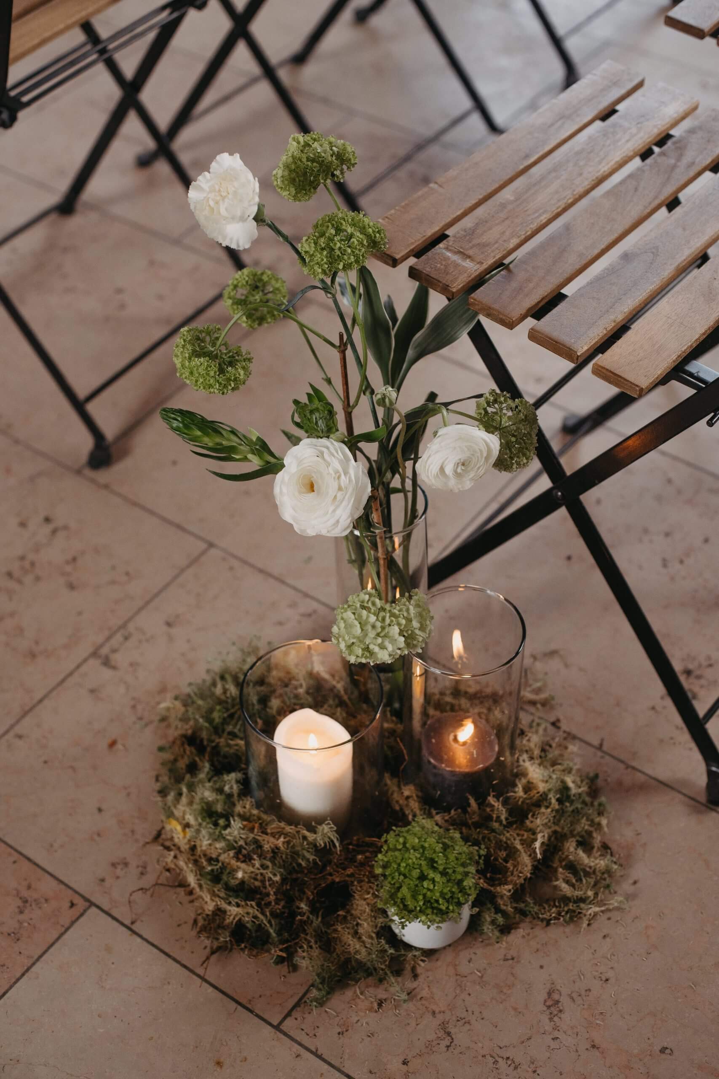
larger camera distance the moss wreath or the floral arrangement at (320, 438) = the moss wreath
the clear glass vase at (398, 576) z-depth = 4.5 ft
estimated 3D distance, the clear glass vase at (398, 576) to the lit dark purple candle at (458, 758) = 0.6 ft
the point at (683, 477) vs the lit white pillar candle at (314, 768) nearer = the lit white pillar candle at (314, 768)
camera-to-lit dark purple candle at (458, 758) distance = 4.7 ft
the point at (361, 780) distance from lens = 4.6 ft
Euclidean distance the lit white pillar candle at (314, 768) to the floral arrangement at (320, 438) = 1.0 ft
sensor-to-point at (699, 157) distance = 4.8 ft
